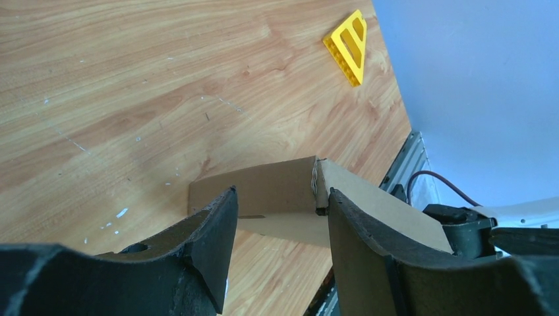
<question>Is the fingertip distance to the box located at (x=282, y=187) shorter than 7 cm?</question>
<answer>Yes.</answer>
